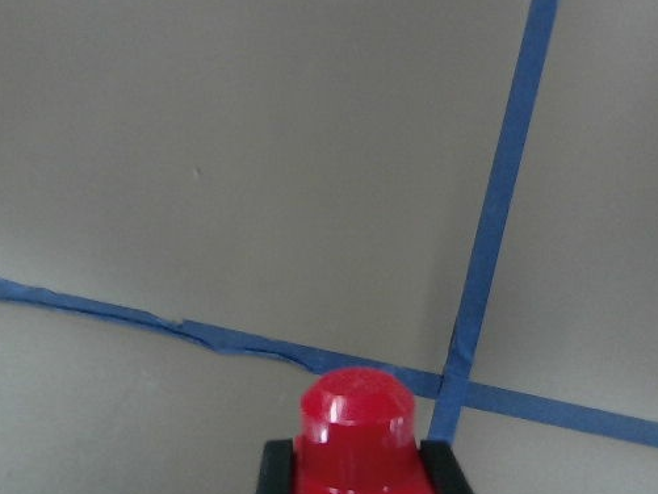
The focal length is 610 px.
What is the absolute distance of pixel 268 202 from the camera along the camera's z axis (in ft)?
0.875

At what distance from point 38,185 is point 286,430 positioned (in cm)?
15.1

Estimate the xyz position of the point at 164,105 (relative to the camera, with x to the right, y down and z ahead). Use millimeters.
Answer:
(-71, -61, 262)

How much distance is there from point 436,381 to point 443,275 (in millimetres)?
47

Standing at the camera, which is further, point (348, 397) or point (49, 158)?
point (49, 158)

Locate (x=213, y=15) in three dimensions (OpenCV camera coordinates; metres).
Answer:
(-0.050, -0.100, 0.263)

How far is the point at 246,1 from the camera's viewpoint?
0.264 meters

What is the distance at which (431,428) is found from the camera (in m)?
0.273

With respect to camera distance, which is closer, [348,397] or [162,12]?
[348,397]

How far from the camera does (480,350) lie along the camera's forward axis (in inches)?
10.76

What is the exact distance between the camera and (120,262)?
0.262 metres

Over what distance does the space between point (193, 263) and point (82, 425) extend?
8.6 cm

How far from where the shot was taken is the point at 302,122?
26.7cm

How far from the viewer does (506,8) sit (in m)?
0.269

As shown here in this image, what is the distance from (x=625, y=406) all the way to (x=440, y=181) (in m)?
0.132

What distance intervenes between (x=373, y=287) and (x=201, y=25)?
0.444 ft

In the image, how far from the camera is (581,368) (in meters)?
0.277

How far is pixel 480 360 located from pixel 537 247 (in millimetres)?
57

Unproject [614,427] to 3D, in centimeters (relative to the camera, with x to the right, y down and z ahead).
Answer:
(12.9, 8.2, 27.8)

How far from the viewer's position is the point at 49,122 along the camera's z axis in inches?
10.19
